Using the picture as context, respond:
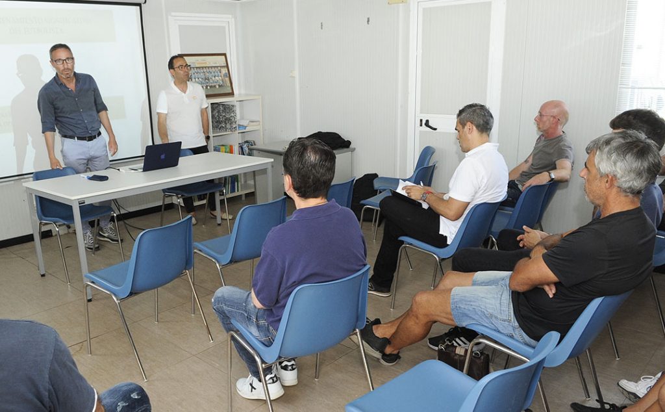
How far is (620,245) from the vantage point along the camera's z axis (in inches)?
79.0

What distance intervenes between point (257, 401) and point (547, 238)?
1663 mm

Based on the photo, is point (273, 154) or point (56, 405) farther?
point (273, 154)

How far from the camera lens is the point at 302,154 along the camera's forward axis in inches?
86.6

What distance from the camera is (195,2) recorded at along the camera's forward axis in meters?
6.08

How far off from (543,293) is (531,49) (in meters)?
3.00

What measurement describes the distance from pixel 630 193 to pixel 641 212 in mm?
88

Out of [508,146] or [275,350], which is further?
[508,146]

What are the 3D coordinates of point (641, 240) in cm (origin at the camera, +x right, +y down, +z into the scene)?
(116, 13, 204)

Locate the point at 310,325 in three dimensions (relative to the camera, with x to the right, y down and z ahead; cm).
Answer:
(-9, 47, 216)

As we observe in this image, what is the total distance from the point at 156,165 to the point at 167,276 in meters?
1.73

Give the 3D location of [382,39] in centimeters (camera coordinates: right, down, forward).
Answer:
(51, -167, 548)

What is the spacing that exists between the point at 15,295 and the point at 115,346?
1275 millimetres

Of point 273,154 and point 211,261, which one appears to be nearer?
point 211,261

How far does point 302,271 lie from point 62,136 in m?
3.57

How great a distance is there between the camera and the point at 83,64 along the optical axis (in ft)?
17.3

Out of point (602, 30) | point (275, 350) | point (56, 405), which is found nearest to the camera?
point (56, 405)

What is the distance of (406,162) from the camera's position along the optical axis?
5.62m

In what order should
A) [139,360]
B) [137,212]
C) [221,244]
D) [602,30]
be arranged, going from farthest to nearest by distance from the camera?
1. [137,212]
2. [602,30]
3. [221,244]
4. [139,360]

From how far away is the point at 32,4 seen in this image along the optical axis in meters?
4.84

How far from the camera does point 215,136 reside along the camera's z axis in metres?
6.34

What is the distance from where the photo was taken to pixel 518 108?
15.6 ft

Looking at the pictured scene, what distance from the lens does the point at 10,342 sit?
43.0 inches
